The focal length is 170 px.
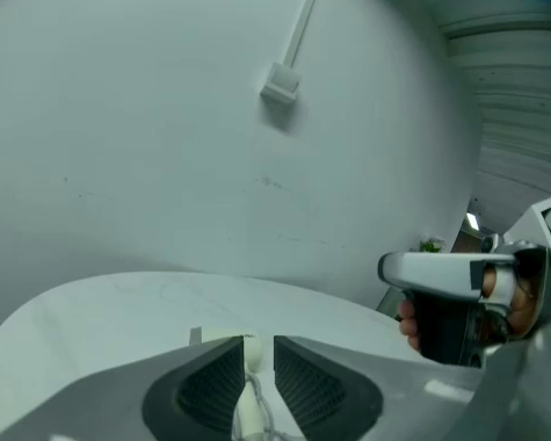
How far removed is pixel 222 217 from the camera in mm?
467

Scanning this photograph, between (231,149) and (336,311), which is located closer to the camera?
(231,149)

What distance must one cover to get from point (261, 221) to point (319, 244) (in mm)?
244

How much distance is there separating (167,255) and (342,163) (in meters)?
0.61

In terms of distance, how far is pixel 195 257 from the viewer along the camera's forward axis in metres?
0.46

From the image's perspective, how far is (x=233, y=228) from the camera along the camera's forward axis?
19.22 inches

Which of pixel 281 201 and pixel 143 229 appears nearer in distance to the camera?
pixel 143 229

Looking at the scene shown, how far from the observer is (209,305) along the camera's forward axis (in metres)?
0.36

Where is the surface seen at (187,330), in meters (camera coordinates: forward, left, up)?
(0.274, 0.172, -0.213)

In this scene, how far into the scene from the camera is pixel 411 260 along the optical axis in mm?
111

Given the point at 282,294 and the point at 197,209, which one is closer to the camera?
the point at 197,209

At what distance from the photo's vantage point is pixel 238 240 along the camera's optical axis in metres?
0.50

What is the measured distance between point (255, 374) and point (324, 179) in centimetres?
54.6

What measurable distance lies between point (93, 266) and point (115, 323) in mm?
275

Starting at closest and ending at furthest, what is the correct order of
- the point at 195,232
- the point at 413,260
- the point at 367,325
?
the point at 413,260
the point at 195,232
the point at 367,325

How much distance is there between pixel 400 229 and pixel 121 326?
3.634 feet

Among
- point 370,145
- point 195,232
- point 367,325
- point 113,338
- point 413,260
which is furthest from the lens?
point 370,145

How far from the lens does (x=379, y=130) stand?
23.17 inches

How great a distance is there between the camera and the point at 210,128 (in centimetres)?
39.7

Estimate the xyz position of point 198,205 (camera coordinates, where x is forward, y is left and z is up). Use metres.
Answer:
(0.435, 0.199, 0.042)

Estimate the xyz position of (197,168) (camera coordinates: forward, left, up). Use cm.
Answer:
(41.1, 19.1, 13.4)

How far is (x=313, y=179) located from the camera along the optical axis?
0.54 meters

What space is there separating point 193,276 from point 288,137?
0.47 meters
